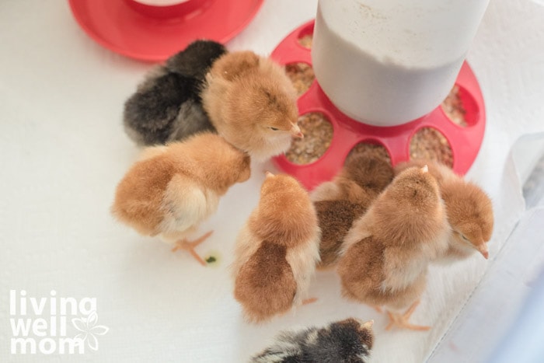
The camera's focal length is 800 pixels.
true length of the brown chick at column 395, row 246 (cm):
9.2
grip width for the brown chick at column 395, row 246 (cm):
5.5
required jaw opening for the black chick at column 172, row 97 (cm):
6.1
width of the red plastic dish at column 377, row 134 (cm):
13.7
